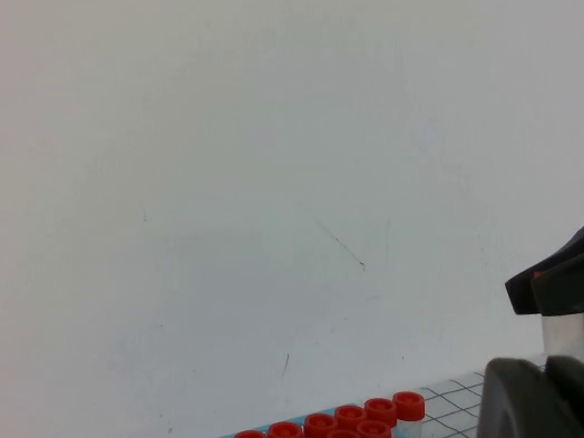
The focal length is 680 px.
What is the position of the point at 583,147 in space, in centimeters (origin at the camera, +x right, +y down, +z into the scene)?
(41.0, -10.0, 97.4)

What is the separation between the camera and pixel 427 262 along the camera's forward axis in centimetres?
86.6

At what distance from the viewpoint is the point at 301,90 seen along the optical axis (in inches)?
28.64

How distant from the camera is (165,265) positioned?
684 mm

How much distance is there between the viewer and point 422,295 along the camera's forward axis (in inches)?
34.32

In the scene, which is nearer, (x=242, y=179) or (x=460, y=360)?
(x=242, y=179)

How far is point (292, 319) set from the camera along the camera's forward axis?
77.5 centimetres

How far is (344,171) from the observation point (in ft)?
2.543

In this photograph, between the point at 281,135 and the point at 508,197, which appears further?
the point at 508,197

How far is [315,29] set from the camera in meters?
0.722

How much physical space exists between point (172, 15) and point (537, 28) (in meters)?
0.495

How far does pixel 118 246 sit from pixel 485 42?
510mm

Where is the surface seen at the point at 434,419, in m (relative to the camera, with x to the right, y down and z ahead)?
(0.172, 0.243, 0.822)

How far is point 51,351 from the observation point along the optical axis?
0.638 m

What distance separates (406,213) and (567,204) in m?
0.292

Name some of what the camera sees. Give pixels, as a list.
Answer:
- clear test tube [565, 336]

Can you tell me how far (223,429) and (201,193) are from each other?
0.269 m

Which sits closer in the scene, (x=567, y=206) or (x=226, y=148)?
(x=226, y=148)
